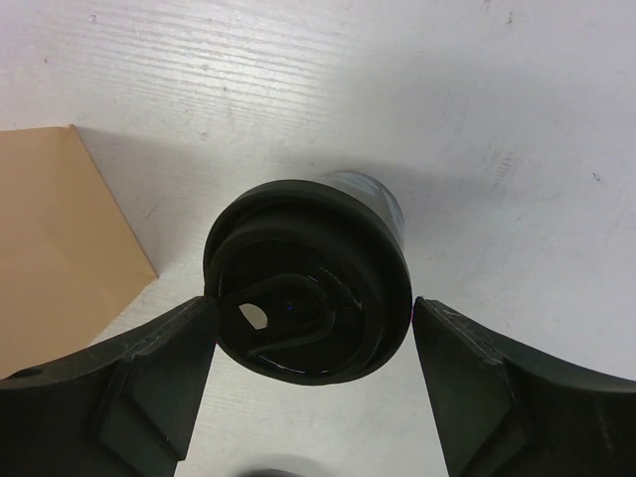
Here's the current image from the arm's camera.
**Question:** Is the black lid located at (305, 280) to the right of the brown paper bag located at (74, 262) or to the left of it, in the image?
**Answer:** right

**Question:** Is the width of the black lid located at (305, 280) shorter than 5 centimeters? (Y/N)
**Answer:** N

